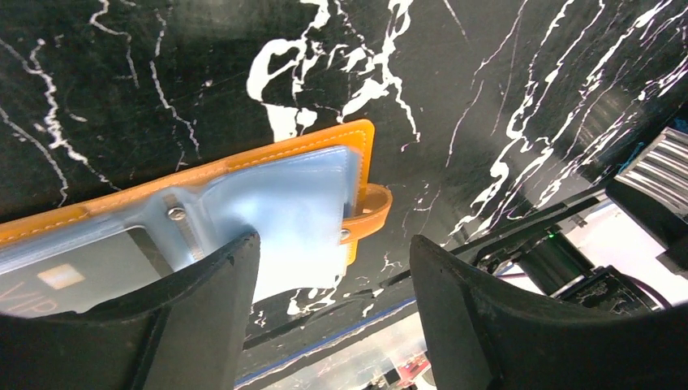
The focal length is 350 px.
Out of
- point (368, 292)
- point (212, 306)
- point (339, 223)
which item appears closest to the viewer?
point (212, 306)

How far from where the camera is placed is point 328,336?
1.127 feet

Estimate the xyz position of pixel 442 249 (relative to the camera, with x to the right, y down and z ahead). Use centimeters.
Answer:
(3.6, 1.8, 12.0)

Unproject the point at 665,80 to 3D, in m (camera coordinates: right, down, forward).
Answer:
(0.240, -0.086, 0.254)

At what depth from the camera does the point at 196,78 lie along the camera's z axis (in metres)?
0.094

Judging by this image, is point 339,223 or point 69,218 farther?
point 339,223

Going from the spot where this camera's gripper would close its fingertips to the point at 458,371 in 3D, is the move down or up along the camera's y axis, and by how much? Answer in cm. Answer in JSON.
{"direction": "down", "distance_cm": 2.7}

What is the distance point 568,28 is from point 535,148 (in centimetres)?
9.7

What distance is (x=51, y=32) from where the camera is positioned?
7.3 centimetres

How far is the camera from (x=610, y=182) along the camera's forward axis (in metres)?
0.393

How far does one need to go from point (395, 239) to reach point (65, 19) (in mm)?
203

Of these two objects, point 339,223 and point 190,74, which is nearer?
point 190,74

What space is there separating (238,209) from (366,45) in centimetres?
7.4

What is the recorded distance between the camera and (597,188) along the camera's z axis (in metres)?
0.400

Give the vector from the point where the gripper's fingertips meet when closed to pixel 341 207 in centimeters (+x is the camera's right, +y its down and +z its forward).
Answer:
(0.4, -1.4, 0.3)

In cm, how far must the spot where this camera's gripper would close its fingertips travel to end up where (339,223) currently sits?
1.1

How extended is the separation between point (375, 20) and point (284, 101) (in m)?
0.037

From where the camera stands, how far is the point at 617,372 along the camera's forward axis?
4.4 centimetres

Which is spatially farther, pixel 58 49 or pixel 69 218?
pixel 69 218

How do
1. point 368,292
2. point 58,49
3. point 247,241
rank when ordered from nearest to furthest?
point 58,49
point 247,241
point 368,292

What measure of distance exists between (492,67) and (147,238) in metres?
0.151

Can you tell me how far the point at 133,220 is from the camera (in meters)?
0.109

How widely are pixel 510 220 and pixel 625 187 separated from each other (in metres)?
0.150

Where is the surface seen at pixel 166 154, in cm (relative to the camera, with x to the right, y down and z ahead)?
(-5.3, -1.3, 10.8)

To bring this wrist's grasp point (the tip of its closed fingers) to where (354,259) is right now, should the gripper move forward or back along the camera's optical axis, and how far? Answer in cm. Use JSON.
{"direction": "forward", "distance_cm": 7.8}

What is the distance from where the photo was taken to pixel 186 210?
121 mm

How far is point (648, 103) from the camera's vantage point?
0.271m
